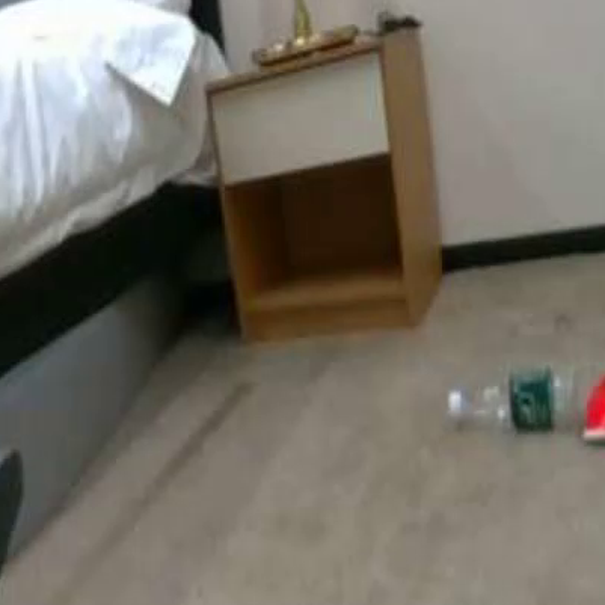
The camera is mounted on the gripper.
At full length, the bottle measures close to 0.174 m.
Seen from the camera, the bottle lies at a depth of 1.024 m.
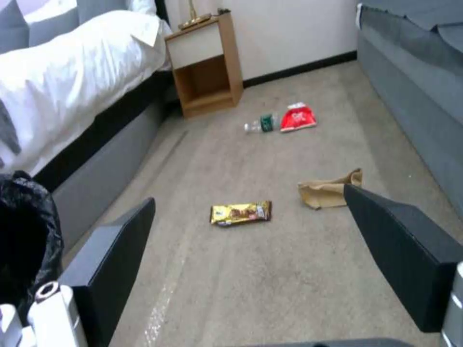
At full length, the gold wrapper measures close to 0.203 m.
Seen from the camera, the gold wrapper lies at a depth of 0.788 m.
